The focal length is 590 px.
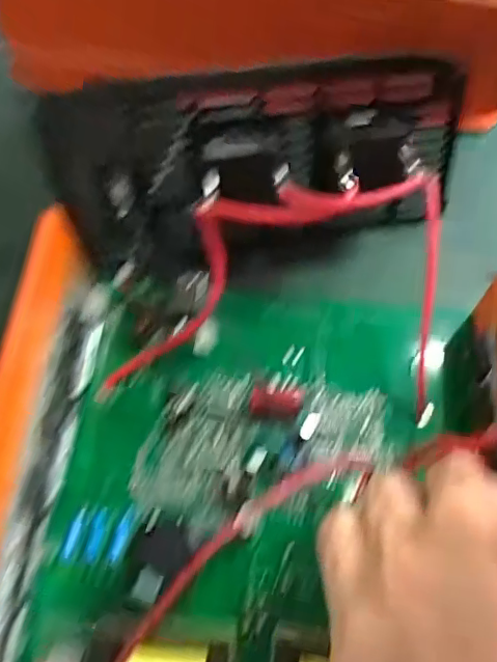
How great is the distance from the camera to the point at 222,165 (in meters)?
0.24

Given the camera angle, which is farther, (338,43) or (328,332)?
(338,43)

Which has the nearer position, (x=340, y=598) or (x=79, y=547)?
(x=340, y=598)

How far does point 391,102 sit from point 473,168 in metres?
0.13

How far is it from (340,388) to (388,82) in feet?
0.44

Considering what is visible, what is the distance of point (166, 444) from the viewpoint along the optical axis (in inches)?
9.83

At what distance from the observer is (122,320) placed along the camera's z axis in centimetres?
27.2

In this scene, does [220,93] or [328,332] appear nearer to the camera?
[220,93]

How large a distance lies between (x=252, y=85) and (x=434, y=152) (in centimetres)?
9.3

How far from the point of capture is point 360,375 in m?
0.26

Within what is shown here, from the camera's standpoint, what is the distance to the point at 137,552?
233mm

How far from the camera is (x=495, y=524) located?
5.45 inches

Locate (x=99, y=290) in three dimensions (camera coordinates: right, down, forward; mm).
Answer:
(-66, -19, 271)

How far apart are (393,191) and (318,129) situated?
5.2cm

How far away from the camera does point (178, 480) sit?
0.24 metres

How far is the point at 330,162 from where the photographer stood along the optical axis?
26.3 cm

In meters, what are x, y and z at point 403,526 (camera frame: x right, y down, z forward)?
(0.043, 0.054, 0.160)

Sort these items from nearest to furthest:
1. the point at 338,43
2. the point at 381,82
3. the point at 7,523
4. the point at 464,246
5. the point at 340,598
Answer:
1. the point at 340,598
2. the point at 7,523
3. the point at 381,82
4. the point at 338,43
5. the point at 464,246

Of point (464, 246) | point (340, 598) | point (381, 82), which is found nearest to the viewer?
point (340, 598)

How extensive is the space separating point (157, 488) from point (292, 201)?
0.13 metres

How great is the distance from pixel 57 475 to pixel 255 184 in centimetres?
13.8

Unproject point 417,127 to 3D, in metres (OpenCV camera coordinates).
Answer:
(0.078, -0.094, 0.260)

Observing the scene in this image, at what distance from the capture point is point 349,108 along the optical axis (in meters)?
0.25
